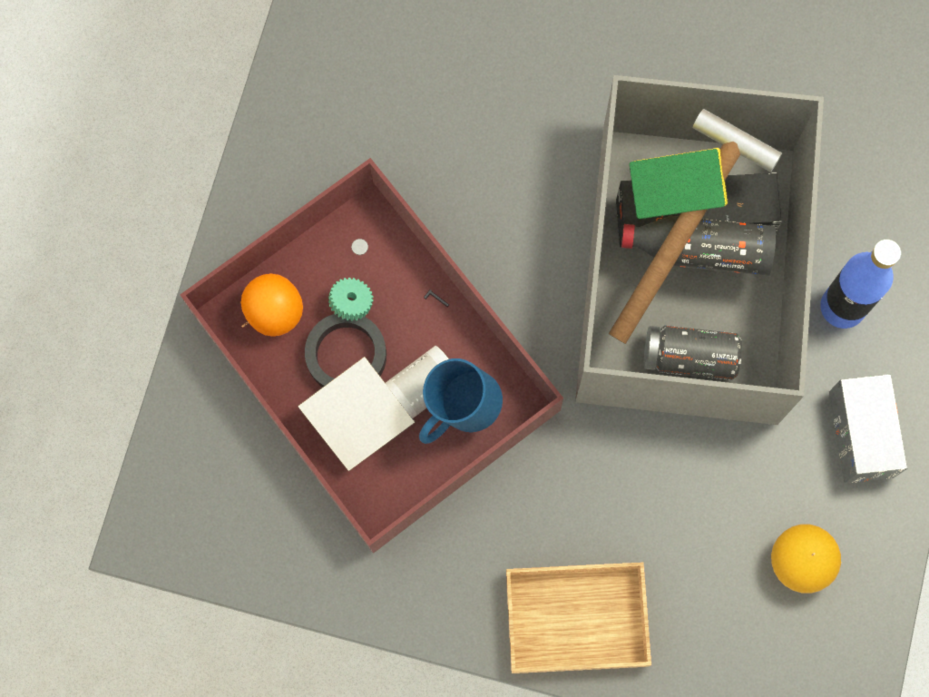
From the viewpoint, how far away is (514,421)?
6.687 ft

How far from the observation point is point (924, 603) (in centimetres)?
288.5

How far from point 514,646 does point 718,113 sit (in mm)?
721

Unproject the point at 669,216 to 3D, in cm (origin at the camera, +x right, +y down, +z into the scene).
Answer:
(25.7, -16.5, 199.0)

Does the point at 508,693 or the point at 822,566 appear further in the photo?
the point at 508,693

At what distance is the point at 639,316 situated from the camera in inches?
76.83

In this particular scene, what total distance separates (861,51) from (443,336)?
0.693 metres

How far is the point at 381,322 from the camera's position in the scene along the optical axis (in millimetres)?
2072

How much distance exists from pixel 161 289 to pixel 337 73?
100.6 centimetres

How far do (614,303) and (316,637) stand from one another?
1095mm

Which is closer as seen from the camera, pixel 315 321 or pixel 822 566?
pixel 822 566

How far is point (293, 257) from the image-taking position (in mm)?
2095

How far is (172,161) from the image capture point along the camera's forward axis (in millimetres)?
3108

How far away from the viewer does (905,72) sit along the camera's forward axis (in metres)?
2.155

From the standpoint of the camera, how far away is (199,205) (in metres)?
3.085

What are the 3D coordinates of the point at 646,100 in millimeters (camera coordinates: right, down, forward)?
(231, -315, 2022)

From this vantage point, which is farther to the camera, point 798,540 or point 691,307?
point 691,307
